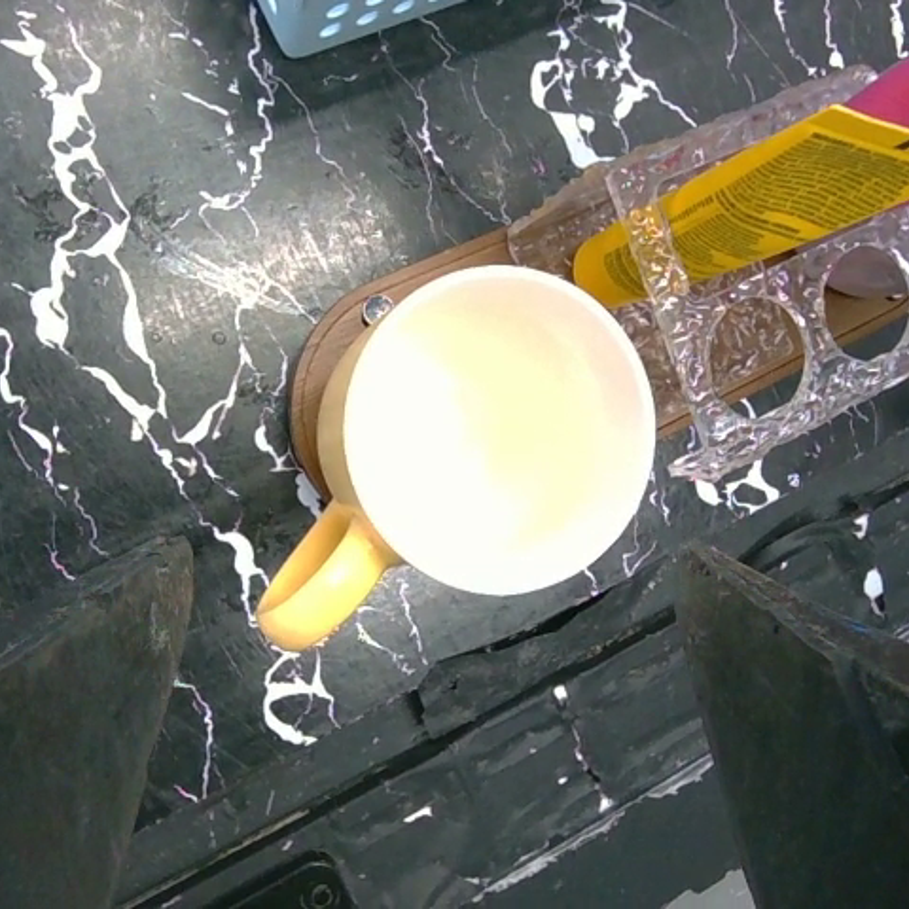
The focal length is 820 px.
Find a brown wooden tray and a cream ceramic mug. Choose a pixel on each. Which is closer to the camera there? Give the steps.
Brown wooden tray: pixel (856, 317), depth: about 28.1 cm
Cream ceramic mug: pixel (489, 398), depth: about 20.7 cm
Compare the depths: 20.7 < 28.1
Closer to the camera: cream ceramic mug
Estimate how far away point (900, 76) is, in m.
0.199
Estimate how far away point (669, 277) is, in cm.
23.4
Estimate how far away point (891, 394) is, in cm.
39.3
